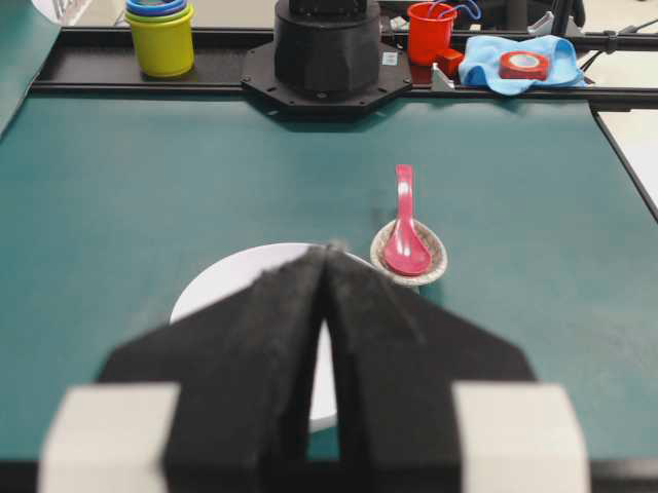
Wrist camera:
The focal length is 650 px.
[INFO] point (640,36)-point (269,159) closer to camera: point (269,159)
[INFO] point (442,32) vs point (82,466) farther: point (442,32)
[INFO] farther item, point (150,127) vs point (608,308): point (150,127)
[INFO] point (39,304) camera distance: 20.2 in
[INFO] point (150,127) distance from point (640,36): 29.8 in
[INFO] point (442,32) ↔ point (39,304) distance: 25.0 in
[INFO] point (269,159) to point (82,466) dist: 26.0 in
